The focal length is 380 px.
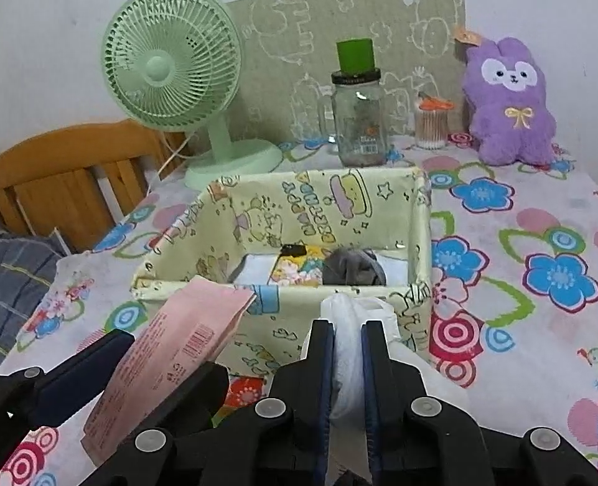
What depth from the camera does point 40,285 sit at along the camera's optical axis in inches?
31.79

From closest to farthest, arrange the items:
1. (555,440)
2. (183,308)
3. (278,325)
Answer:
(555,440), (183,308), (278,325)

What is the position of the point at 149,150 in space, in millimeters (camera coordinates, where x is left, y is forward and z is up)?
(319, 753, 191)

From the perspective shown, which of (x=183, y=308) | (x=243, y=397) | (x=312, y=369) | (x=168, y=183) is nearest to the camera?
(x=312, y=369)

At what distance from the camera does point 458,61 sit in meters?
0.556

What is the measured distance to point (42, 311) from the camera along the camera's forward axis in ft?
1.332

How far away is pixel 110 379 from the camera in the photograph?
0.137m

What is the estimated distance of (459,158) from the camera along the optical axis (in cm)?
53.1

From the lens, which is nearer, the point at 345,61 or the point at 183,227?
the point at 183,227

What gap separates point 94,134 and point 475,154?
785 millimetres

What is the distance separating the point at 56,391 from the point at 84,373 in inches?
0.59

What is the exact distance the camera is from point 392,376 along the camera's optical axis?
89mm

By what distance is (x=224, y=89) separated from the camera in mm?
488

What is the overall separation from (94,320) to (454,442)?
408 millimetres

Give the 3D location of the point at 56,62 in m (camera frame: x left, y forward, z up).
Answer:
(0.595, 0.708, 0.418)

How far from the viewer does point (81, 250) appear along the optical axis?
100.5 centimetres

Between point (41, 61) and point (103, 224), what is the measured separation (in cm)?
46.4

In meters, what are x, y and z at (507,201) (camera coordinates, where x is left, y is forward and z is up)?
(-0.251, 0.413, 0.050)

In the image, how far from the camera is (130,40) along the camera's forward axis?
1.421 feet

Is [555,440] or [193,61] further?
[193,61]

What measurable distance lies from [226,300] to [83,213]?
964mm

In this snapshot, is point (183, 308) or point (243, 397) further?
point (243, 397)

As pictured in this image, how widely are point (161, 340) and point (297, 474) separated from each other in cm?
9.1
